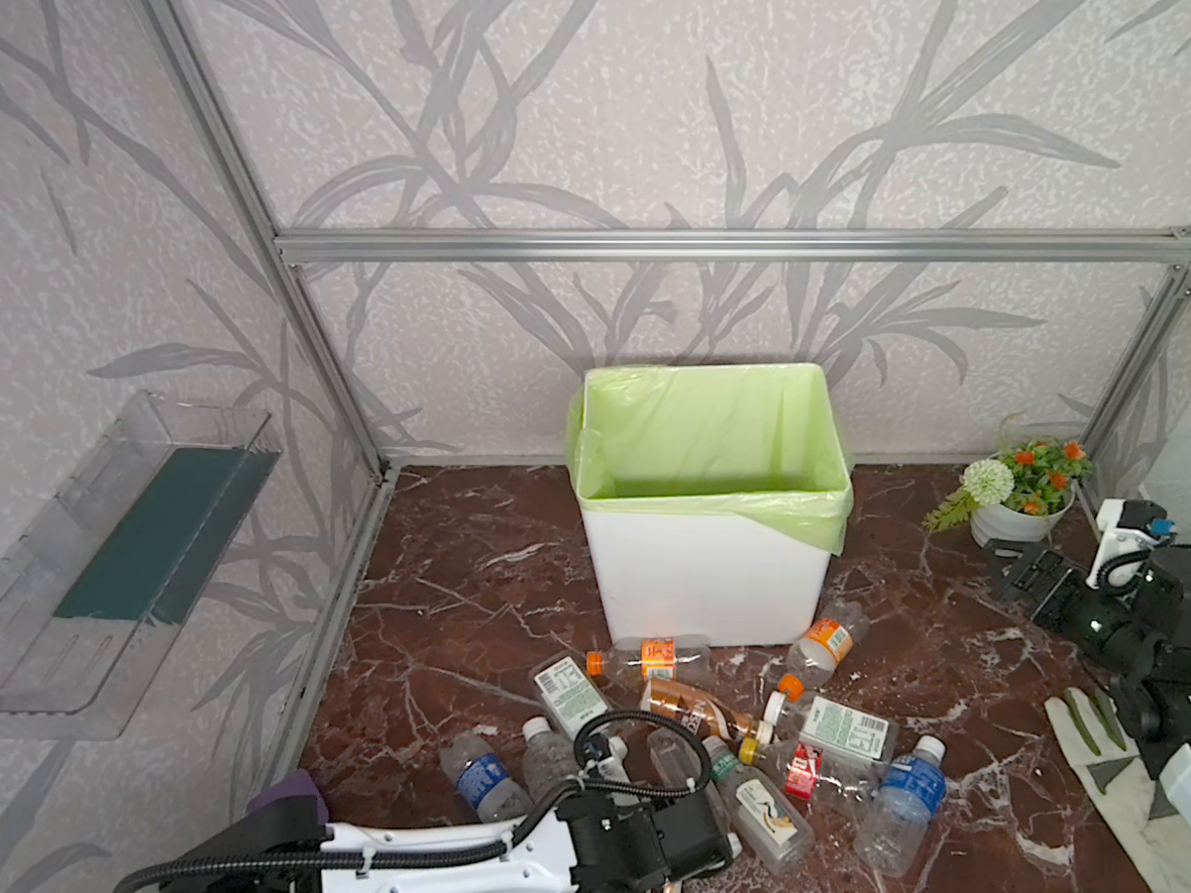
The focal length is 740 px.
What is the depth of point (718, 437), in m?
0.99
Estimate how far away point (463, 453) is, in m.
1.28
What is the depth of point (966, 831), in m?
0.86
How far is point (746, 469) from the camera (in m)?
1.03
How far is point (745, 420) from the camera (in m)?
0.96
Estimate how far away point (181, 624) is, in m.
0.66
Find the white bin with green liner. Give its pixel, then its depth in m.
(716, 499), 0.766 m
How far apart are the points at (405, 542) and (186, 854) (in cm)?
71.5
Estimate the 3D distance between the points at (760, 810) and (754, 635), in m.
0.24
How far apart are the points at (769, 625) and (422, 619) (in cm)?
49.0
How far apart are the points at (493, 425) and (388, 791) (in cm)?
59.2
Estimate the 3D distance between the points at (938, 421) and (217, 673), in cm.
109.7
